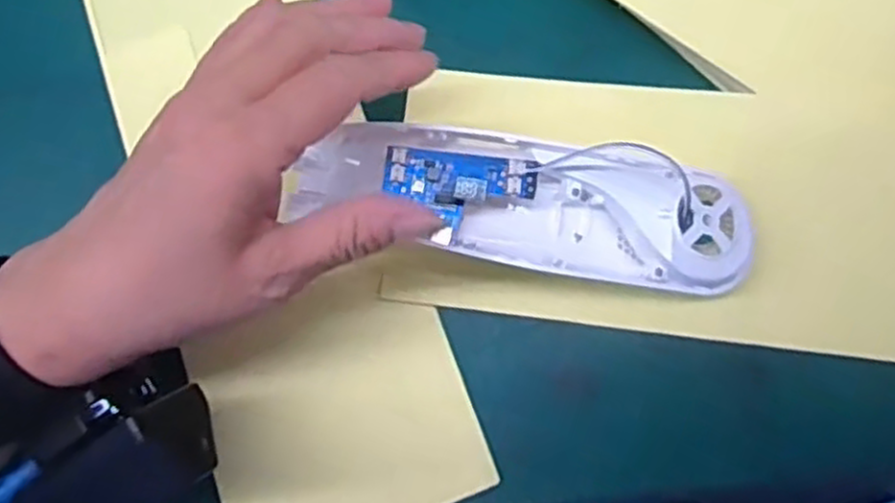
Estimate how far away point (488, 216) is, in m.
0.293
